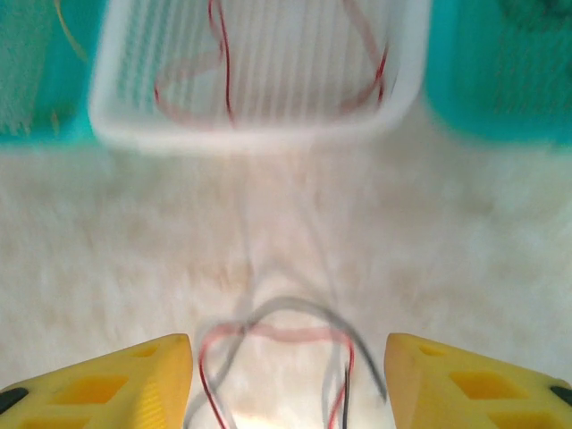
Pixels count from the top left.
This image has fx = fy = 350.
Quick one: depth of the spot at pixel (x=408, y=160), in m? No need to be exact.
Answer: 0.29 meters
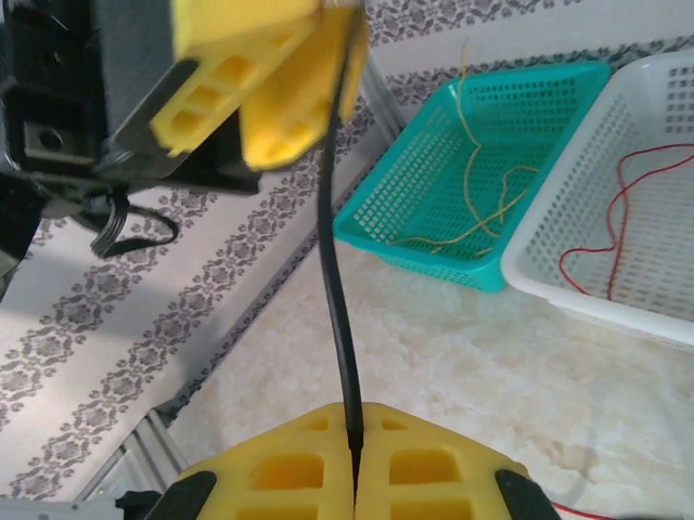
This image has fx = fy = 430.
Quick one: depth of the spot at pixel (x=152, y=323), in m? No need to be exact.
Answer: 0.70 meters
